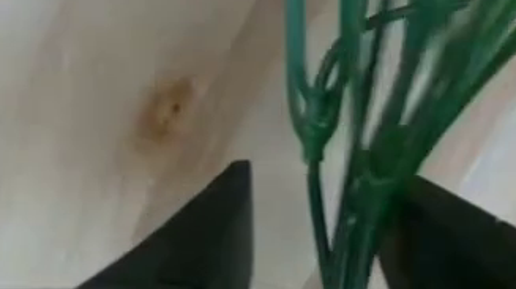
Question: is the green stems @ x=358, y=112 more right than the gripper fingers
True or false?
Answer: true

